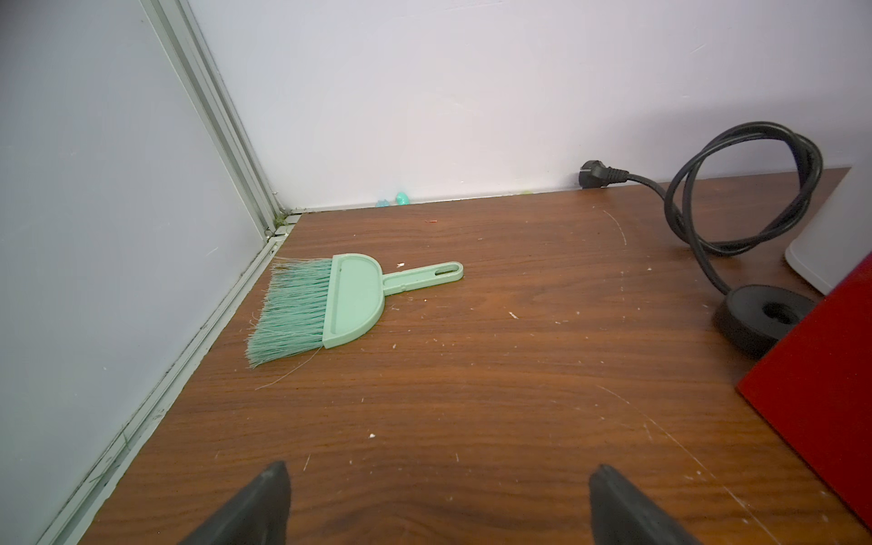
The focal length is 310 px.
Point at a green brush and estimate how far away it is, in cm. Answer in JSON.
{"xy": [325, 296], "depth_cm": 28.7}
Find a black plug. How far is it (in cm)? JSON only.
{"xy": [597, 175], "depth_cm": 39.0}
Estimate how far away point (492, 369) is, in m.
0.22
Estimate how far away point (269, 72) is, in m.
0.38
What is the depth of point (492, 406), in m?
0.20
